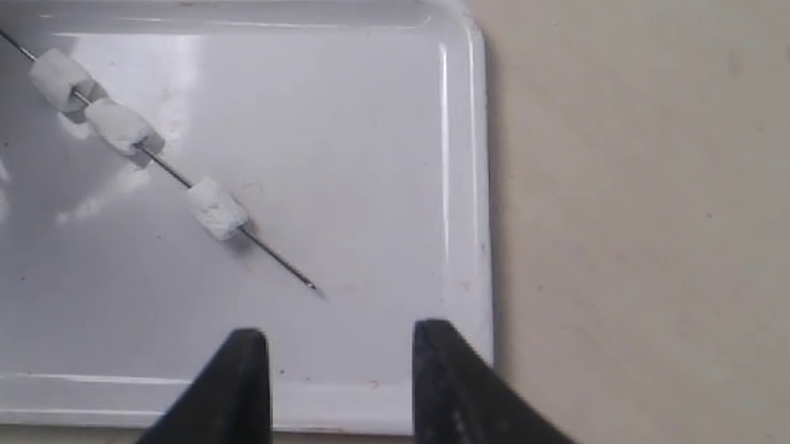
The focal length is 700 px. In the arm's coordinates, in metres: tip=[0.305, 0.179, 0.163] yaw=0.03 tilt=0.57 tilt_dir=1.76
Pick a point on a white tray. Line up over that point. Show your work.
White tray: at (56, 290)
Going straight down, the gripper lands at: (369, 355)
Offset right in the image: about -0.137 m
Offset up in the image: about 0.026 m
Image right, in the arm's axes = (cos(yaw), sin(yaw)) = (cos(0.03), sin(0.03)) = (1.000, 0.030)
Image up, in the arm's axes = (-sin(yaw), cos(yaw)) = (-0.030, 1.000)
Move = offset right * image right + offset up * image up = -0.137 * (1.000, 0.030) + 0.026 * (-0.030, 1.000) = (-0.138, 0.022) m
New position = tip + move = (0.305, 0.179) + (-0.138, 0.022) = (0.167, 0.201) m
Distance to move = sqrt((-0.138)^2 + 0.022^2) = 0.140 m
Lined up before the move (within 0.02 m)? 0.140 >= 0.02, so no
